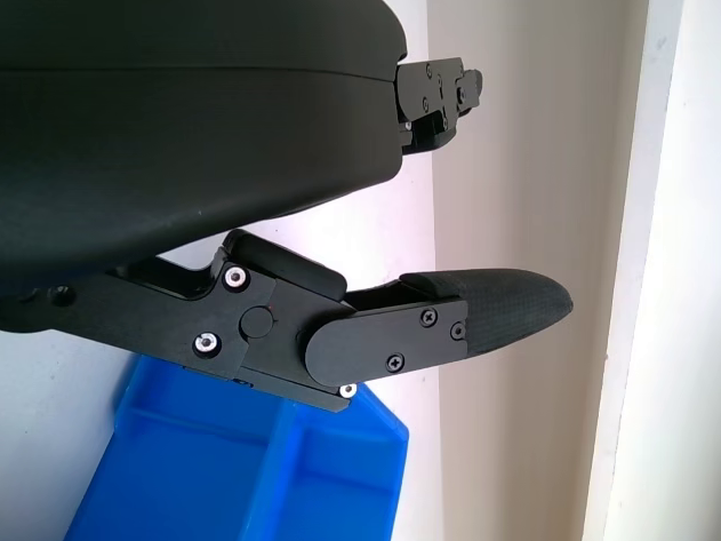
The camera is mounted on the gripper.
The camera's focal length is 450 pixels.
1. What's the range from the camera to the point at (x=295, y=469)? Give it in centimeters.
Around 26.5cm.
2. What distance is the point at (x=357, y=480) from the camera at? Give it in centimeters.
The depth is 25.3cm.
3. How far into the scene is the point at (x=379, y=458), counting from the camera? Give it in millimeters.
The point at (x=379, y=458) sits about 256mm away.
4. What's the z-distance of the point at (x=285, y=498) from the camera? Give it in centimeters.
That's 25.8cm.
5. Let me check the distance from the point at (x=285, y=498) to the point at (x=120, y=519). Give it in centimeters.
~13.2cm
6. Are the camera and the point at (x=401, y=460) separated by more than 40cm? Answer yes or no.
No.
